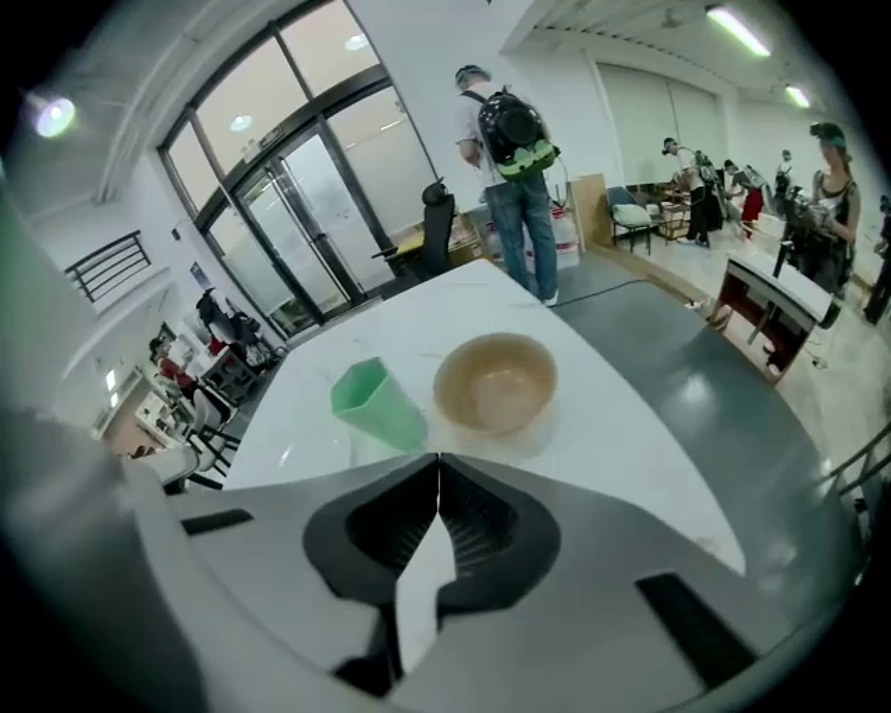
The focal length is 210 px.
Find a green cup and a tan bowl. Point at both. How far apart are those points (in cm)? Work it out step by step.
Green cup: at (376, 410), depth ≈ 16.5 cm
Tan bowl: at (496, 382), depth ≈ 23.1 cm
Offset in the image plane ≈ 11.6 cm
Depth offset = 23.1 − 16.5 = 6.6 cm
Distance = √(offset in the image plane² + depth offset²) = √(11.6² + 6.6²) = 13.3 cm
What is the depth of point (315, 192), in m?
2.041
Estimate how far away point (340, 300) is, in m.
3.027
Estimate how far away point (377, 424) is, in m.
0.175
